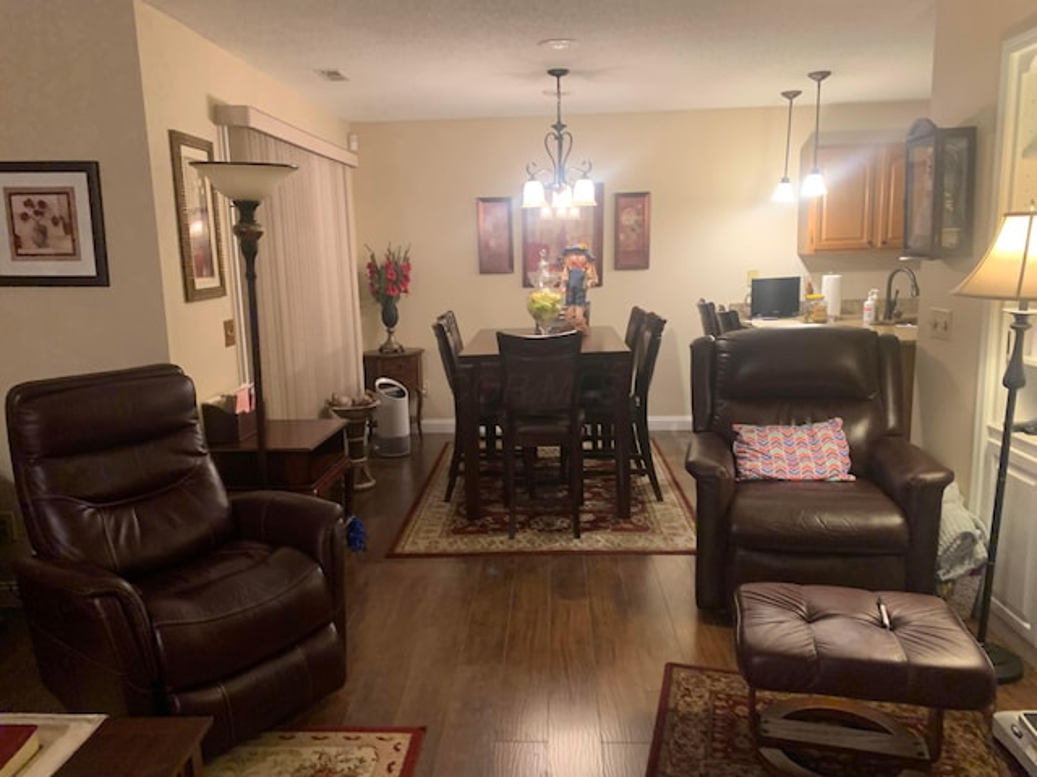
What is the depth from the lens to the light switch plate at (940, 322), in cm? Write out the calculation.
Edges: (938, 308), (938, 339)
Real span across the line of sight ≈ 13.5 cm
Span in the image = 339 − 308 = 31 px
Focal length ≈ 770 px
Distance = focal length × real span ÷ span in the image = 770 × 13.5 ÷ 31 = 335.3 cm
